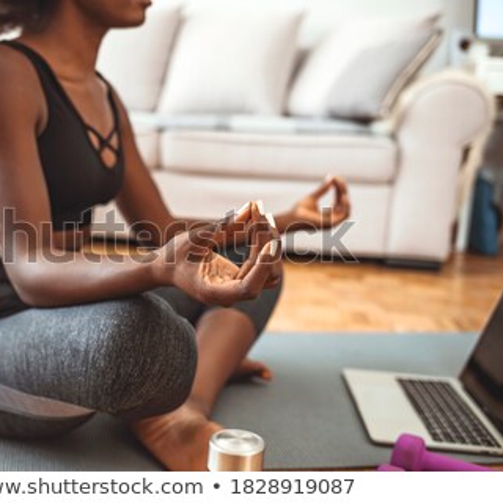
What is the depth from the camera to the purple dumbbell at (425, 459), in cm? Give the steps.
Edges: (377, 469), (491, 469)
Physical size across the view ≈ 11.4 cm
Size in the image = 491 - 377 = 114 px
Focal length ≈ 710 px
Depth = focal length × physical size / size in the image = 710 × 11.4 / 114 = 71.0 cm
